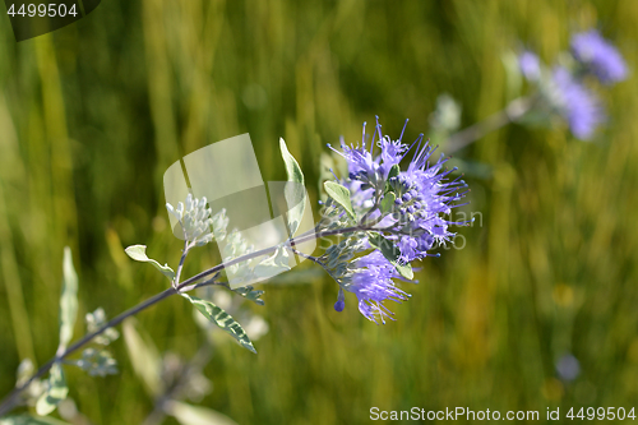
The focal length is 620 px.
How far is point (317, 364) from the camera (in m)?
0.16
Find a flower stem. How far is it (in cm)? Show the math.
Location: (490, 124)
Edges: (445, 148), (536, 98)
Apparent size = sqrt((536 - 445)^2 + (148 - 98)^2) = 104 px
Real size: about 3.6 cm
Depth = focal length * real size / apparent size = 620 * 3.6 / 104 = 21.5 cm
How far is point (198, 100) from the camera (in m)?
0.17
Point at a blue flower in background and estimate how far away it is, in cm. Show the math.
Location: (573, 82)
Edges: (545, 119), (608, 42)
Apparent size = sqrt((608 - 545)^2 + (119 - 42)^2) = 99 px
Real size: about 3.4 cm
Depth = focal length * real size / apparent size = 620 * 3.4 / 99 = 21.3 cm
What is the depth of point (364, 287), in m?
0.10
